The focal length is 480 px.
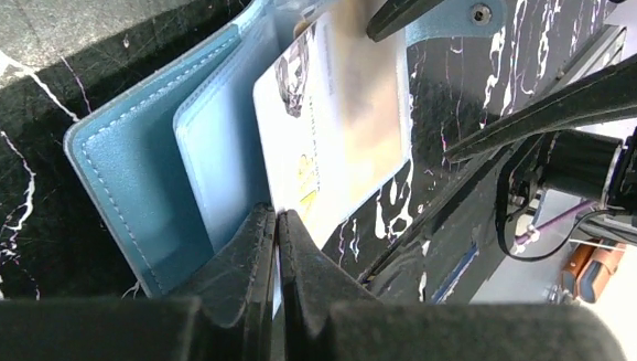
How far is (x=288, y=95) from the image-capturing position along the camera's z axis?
0.453 feet

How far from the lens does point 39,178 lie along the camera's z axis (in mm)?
117

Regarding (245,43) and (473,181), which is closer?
(245,43)

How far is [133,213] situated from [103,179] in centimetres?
1.4

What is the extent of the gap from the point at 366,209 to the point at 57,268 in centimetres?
16.0

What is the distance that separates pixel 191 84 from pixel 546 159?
432 mm

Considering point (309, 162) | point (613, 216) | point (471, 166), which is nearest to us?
point (309, 162)

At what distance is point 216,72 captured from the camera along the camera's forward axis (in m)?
0.119

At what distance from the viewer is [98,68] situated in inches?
4.76

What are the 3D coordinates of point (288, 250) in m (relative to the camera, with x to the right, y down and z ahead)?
(-0.007, 0.015, 0.106)

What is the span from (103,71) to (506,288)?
0.516 m

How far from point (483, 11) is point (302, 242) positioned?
5.87 inches

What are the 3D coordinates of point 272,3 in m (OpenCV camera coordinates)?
(-0.014, -0.055, 0.145)

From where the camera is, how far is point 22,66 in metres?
0.106

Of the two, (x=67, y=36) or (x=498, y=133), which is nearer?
(x=67, y=36)

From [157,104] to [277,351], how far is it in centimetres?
15.1

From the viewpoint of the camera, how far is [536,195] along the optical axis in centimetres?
49.4

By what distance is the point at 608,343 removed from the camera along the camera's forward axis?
0.034 meters

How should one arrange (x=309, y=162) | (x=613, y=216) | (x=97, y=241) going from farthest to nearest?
(x=613, y=216) > (x=309, y=162) > (x=97, y=241)

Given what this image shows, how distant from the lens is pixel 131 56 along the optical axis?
0.127m

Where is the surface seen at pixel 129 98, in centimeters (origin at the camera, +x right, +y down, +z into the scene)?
(-4.4, -1.9, 10.7)

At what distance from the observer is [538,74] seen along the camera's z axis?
0.427m

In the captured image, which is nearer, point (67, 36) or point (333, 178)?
point (67, 36)
